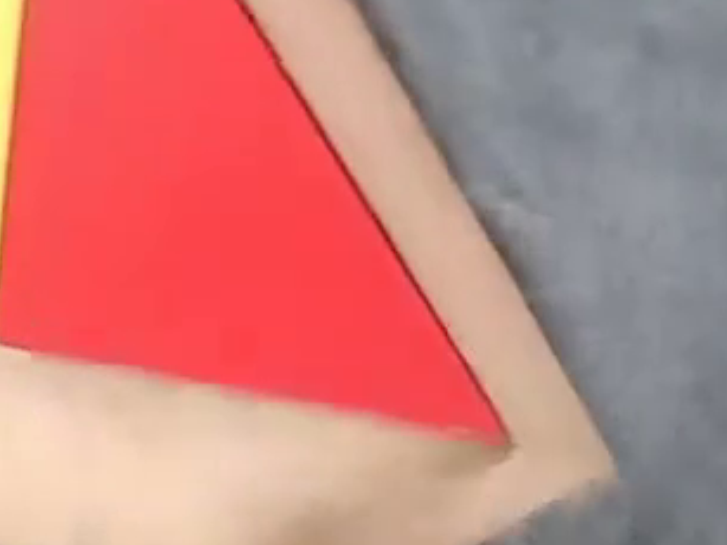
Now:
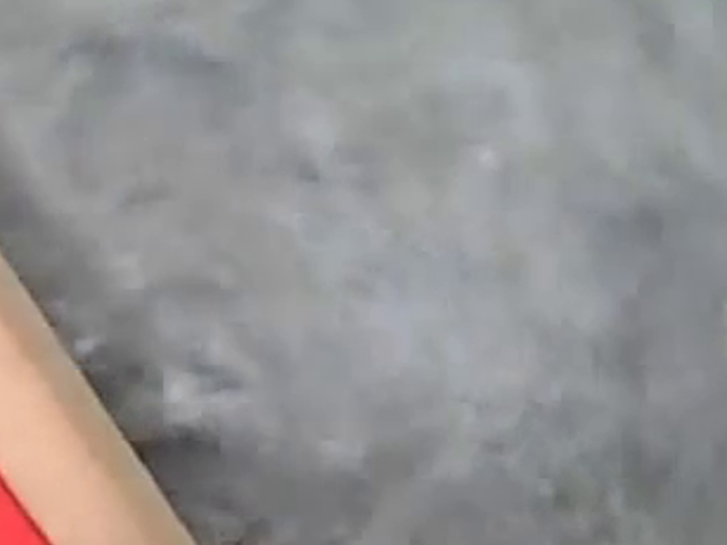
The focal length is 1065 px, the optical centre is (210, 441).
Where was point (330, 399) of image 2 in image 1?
[587, 255]
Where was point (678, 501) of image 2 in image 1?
out of view
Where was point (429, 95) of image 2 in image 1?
out of view
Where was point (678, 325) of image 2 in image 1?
out of view
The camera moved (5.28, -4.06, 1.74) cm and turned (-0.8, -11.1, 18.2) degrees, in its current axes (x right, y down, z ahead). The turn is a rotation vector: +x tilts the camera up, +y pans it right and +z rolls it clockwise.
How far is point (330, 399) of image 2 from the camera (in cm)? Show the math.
In image 1: (587, 255)
Lens distortion: small
Without the rotation = (587, 255) rotated by (0.8, 11.1, -18.2) degrees = (747, 70)
Disparity in x = 747 − 330 = 417 px
Pixels from centre = 747 − 210 = 537 px
Depth = (focal length × move right − pixels from centre × move ahead) / disparity = (1065 × 5.28 − 537 × 1.74) / 417 = (5623.2 − 934.38) / 417 = 4688.82 / 417 = 11.2 cm
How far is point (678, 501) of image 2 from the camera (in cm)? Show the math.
In image 1: out of view, so can't triangulate
Estimated depth ≈ 11.6 cm
